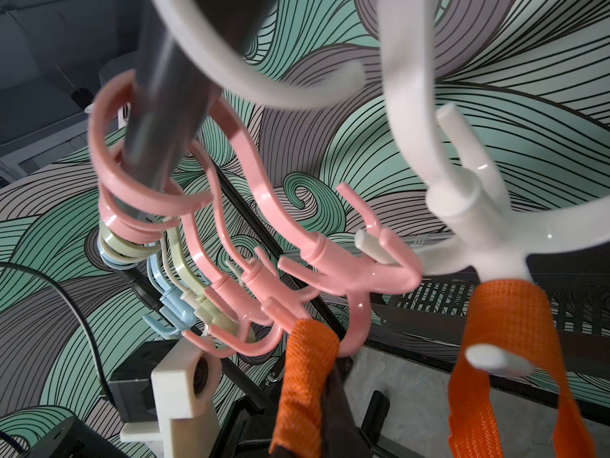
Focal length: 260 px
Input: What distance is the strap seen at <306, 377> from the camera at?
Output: approximately 7.9 centimeters
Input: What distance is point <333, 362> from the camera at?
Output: approximately 9.0 centimeters
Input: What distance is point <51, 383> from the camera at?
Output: approximately 58.8 centimeters
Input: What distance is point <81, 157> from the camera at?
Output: approximately 63.8 centimeters
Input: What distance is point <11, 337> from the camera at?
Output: approximately 56.0 centimeters
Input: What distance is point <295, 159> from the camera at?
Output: approximately 56.3 centimeters
